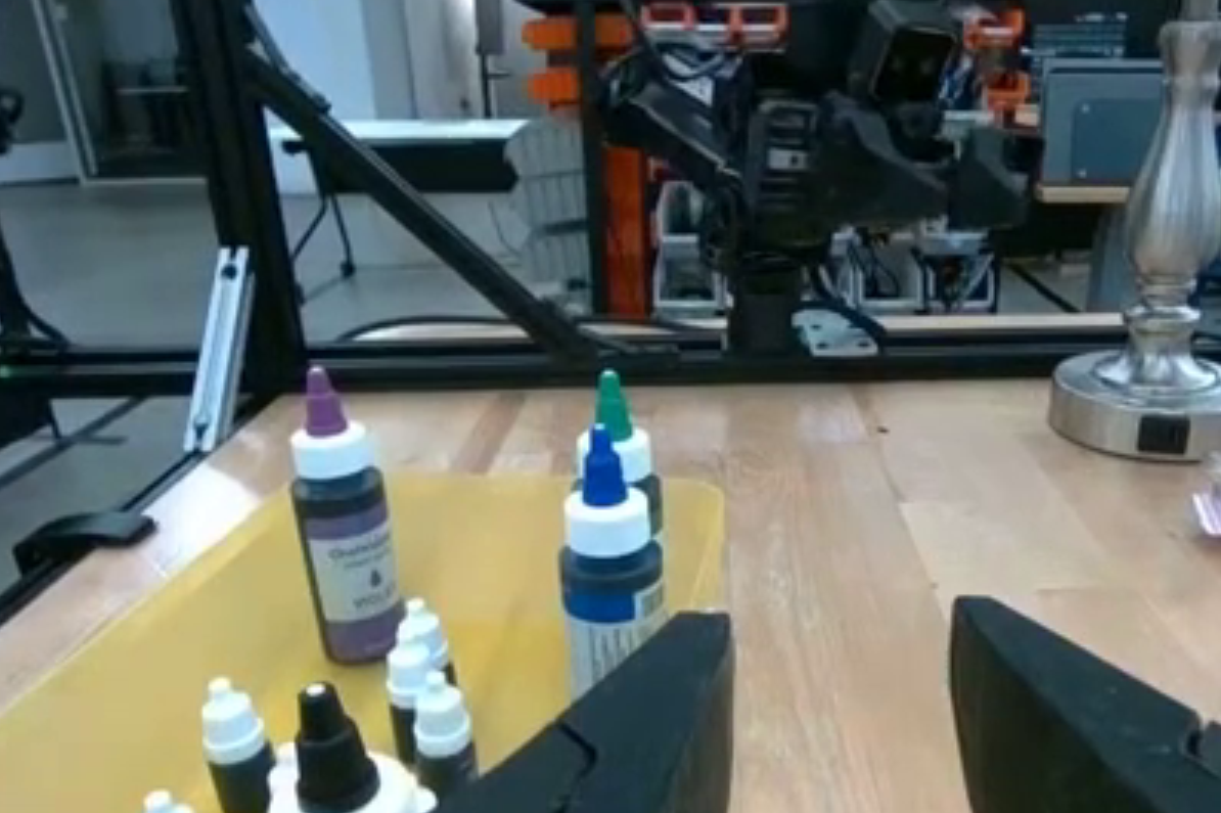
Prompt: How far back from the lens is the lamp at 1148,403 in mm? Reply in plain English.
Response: The camera is separated from the lamp at 1148,403 by 593 millimeters.

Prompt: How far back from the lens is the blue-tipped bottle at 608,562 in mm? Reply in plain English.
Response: The camera is separated from the blue-tipped bottle at 608,562 by 279 millimeters.

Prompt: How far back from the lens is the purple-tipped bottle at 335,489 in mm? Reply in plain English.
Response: The camera is separated from the purple-tipped bottle at 335,489 by 373 millimeters.

